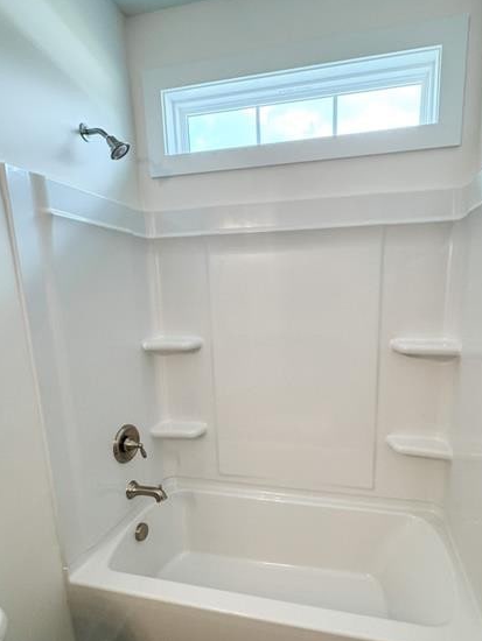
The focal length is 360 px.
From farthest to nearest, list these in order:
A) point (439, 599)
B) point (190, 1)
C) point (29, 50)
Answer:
point (190, 1) → point (29, 50) → point (439, 599)

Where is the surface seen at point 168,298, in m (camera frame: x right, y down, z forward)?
(-0.34, -0.09, 1.84)

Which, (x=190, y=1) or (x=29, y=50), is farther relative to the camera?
(x=190, y=1)

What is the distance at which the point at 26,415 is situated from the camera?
3.83 feet

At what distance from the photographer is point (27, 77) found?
1.29 metres

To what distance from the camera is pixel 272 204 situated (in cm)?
162

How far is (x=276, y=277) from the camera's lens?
5.42 ft

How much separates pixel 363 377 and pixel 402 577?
34.1 inches

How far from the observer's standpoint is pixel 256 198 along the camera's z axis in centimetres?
167

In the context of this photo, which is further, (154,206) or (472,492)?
(154,206)

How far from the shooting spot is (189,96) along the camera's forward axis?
5.87 ft

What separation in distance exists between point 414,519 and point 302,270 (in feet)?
3.97

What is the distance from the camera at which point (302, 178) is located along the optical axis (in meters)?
1.60

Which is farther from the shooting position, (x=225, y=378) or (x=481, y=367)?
(x=225, y=378)

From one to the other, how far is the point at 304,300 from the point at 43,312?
990 millimetres

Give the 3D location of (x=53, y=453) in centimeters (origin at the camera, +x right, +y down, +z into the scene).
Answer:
(-62, 46, 123)

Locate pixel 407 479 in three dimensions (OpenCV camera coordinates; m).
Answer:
(0.76, 0.73, 1.51)

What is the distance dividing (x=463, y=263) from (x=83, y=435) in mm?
1579

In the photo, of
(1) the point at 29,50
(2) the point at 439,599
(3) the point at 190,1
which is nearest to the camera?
(2) the point at 439,599

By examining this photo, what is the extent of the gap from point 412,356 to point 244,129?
1245 millimetres

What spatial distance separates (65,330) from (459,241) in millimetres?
1498

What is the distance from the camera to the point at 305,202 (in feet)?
5.16

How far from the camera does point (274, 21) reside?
157cm
